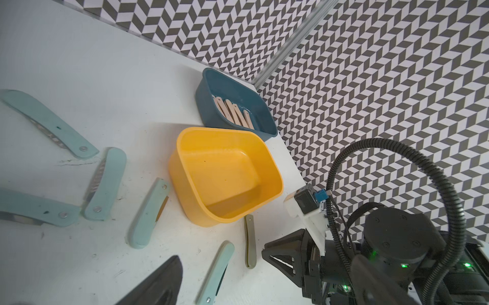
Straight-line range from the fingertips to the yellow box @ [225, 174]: 30.8 centimetres.
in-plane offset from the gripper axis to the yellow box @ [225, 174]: 7.7 centimetres to the left / 11.0 centimetres down.
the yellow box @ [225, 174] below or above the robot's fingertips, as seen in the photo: Above.
